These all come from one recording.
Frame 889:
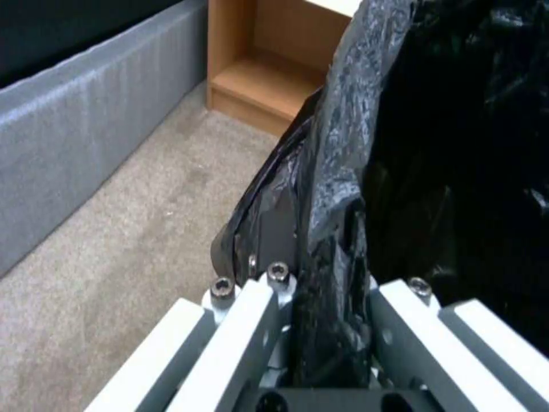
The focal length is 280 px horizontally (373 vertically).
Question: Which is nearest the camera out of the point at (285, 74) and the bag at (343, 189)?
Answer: The bag at (343, 189)

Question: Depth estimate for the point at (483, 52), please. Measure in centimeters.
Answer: 16.3 cm

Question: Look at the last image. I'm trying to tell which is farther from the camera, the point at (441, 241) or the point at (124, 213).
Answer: The point at (124, 213)

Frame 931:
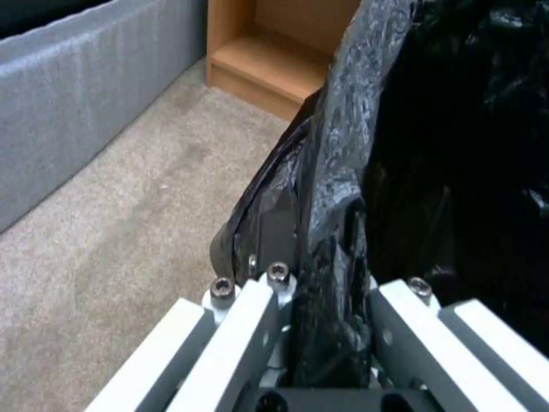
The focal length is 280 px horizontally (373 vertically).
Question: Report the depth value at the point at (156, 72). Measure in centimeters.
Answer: 63.8 cm

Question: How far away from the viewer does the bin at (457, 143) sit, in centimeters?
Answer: 19.4 cm

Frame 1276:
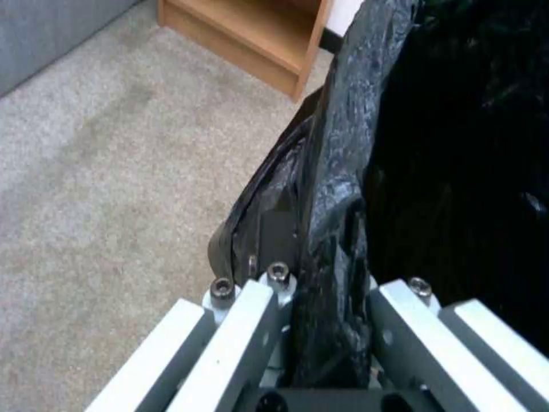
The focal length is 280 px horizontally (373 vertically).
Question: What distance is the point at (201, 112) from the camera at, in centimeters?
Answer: 57.8 cm

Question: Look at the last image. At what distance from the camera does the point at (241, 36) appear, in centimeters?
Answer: 65.5 cm

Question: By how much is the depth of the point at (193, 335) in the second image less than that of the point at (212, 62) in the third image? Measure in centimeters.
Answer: 60.1 cm

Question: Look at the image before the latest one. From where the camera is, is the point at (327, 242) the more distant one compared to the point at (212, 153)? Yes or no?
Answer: No

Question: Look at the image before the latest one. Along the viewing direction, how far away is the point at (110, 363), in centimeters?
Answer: 35.5 cm

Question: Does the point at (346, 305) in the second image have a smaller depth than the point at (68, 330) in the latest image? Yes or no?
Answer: Yes

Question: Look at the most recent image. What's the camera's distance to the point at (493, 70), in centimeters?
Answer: 16.3 cm

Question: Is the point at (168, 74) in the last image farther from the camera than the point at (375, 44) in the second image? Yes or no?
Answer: Yes

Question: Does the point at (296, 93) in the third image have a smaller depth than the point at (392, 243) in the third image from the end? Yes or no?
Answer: No

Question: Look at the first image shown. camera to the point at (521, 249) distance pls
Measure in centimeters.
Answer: 19.6 cm

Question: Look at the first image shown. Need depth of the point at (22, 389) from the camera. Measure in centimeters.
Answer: 34.8 cm

